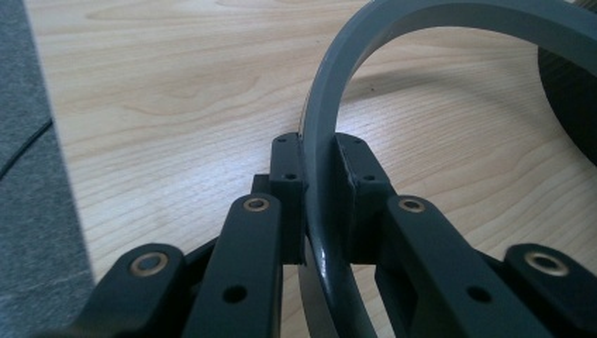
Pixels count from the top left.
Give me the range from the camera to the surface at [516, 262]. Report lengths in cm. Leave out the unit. 6
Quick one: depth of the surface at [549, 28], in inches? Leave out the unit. 7
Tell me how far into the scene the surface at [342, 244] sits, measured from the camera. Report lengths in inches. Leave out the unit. 4
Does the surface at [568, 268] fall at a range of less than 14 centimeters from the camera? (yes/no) yes
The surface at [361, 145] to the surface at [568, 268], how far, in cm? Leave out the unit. 6
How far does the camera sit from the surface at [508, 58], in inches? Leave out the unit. 10
